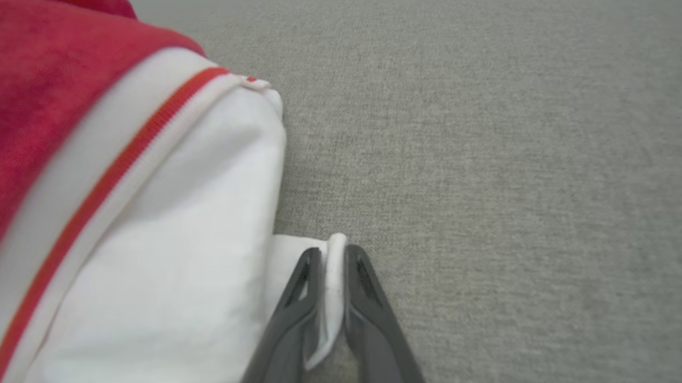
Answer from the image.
What's the length of the vector from pixel (x=46, y=292) to the white cloth at (x=166, y=240)? Answer in a sentence.
=> distance from pixel (x=46, y=292) to the white cloth at (x=166, y=240) is roughly 3.0cm
What's the length of the vector from pixel (x=410, y=77) to pixel (x=427, y=135)? Answer in a sentence.
=> distance from pixel (x=410, y=77) to pixel (x=427, y=135) is roughly 4.1cm
What's the length of the vector from pixel (x=427, y=359) to pixel (x=620, y=284)? Answer in a sentence.
=> distance from pixel (x=427, y=359) to pixel (x=620, y=284) is roughly 5.5cm
What's the length of the vector from pixel (x=649, y=257) to pixel (x=159, y=304)? Answer in a sentence.
=> distance from pixel (x=649, y=257) to pixel (x=159, y=304) is roughly 12.6cm
